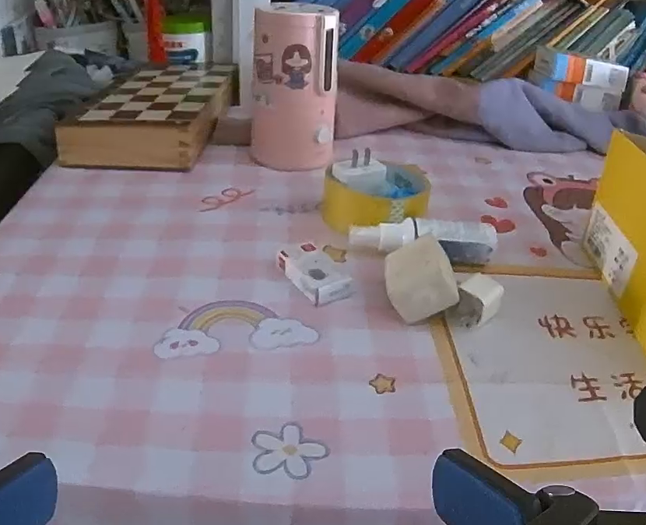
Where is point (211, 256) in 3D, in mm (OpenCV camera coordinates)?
(-87, -5, 451)

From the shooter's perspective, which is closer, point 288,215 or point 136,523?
point 136,523

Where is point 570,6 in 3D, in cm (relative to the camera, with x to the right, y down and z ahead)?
(38.9, -39.7, 78.1)

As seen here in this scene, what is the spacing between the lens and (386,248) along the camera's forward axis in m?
0.458

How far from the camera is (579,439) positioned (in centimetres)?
32.0

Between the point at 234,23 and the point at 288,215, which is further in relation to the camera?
the point at 234,23

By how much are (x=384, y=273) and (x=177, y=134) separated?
0.272 meters

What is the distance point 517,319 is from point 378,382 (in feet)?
0.434

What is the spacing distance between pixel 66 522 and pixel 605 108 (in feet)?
2.872

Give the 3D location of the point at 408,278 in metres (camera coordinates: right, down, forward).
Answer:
(0.058, 0.010, 0.393)

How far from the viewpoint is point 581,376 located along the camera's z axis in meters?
0.368

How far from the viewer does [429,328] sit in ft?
1.308

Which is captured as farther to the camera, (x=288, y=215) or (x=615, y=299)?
(x=288, y=215)

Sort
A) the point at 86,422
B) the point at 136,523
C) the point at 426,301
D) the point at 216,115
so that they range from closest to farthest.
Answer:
the point at 136,523 → the point at 86,422 → the point at 426,301 → the point at 216,115

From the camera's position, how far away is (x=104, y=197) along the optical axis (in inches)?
20.56

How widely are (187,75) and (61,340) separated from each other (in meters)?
0.475

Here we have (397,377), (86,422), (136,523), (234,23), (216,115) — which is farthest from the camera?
(234,23)

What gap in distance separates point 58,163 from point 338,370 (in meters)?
0.411

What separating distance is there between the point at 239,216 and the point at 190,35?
41.2 centimetres

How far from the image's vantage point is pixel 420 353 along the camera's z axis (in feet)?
1.229

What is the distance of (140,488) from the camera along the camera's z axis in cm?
26.8

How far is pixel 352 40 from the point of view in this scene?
809mm

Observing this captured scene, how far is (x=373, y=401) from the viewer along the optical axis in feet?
1.102
